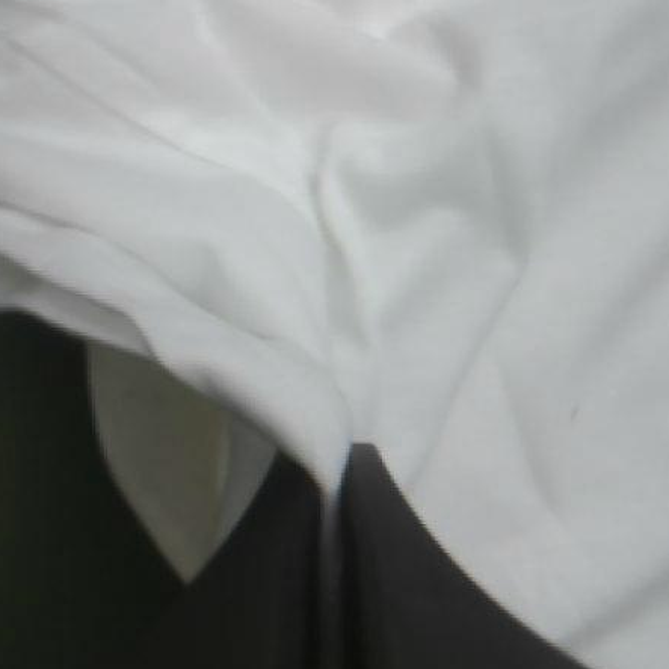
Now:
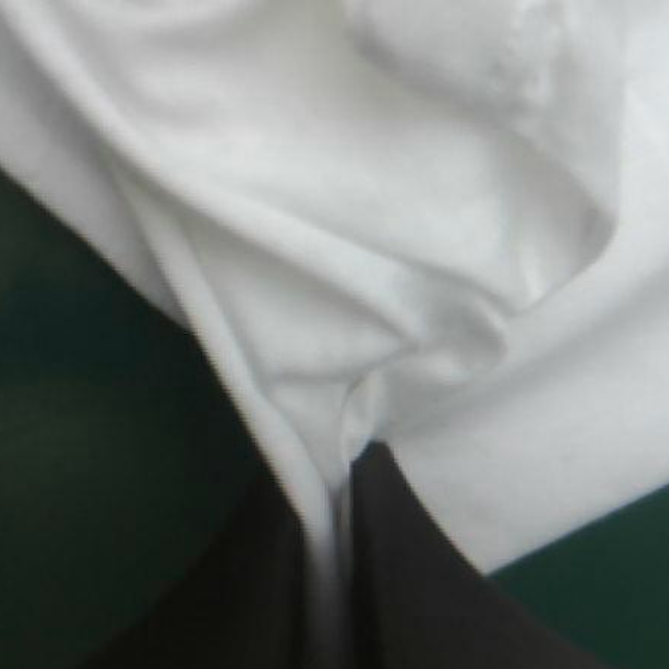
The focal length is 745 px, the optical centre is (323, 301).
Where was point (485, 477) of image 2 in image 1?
out of view
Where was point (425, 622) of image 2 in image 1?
on the gripper
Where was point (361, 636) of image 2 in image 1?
on the gripper
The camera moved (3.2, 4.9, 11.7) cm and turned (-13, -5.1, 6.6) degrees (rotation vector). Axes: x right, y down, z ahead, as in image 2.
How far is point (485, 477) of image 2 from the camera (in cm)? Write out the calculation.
Match in image 1: out of view, so can't triangulate
Estimated depth ≈ 11.9 cm
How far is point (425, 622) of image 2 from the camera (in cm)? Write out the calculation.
Match in image 1: it moves with the camera, so can't triangulate
Estimated depth ≈ 7.0 cm
